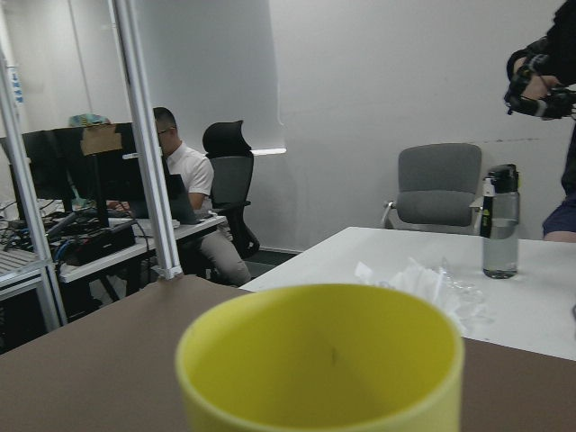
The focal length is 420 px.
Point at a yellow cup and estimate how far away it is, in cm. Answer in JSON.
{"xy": [338, 357], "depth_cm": 13.0}
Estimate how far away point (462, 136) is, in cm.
224.3
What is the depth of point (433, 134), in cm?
232.5
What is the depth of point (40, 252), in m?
1.204
